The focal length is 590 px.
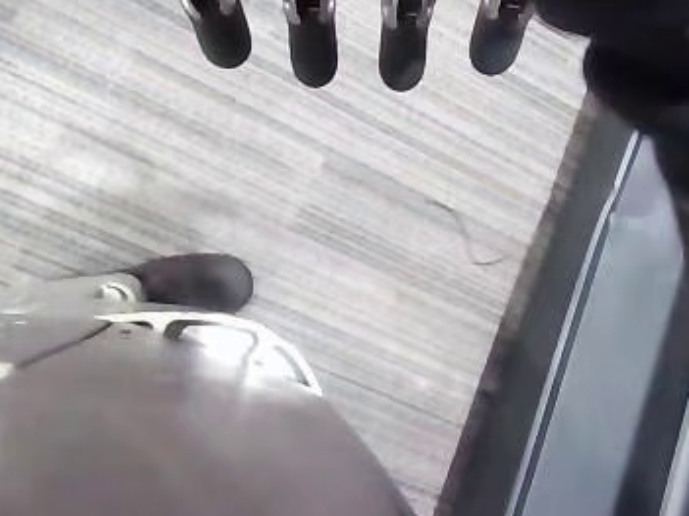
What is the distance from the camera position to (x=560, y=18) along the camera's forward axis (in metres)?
0.069

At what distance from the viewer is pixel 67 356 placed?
0.566ft

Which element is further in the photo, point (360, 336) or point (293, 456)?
point (360, 336)

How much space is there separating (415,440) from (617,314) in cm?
24.5

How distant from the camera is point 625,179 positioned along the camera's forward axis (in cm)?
54.3

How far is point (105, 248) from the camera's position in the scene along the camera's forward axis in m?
0.565

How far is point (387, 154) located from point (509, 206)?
0.490 feet

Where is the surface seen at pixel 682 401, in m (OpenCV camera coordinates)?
(0.311, 0.131, 0.542)

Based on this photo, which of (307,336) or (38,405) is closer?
(38,405)

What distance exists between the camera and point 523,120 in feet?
2.124

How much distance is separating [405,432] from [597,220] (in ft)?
0.952

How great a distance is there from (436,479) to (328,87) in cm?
42.6

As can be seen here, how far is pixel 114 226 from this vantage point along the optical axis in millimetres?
567

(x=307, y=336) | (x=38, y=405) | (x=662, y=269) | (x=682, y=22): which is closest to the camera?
(x=682, y=22)

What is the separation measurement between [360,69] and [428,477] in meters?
0.434

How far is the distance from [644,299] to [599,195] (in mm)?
107

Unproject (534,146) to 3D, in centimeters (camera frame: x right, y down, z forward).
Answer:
(21.6, -12.6, 65.1)

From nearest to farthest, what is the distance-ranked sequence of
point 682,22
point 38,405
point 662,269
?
point 682,22 → point 38,405 → point 662,269

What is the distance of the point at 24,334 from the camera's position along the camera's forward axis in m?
0.191

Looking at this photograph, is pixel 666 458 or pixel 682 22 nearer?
pixel 682 22

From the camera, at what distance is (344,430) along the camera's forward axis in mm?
172

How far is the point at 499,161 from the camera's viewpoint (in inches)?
25.31

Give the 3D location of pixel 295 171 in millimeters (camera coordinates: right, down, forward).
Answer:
(-48, -88, 600)
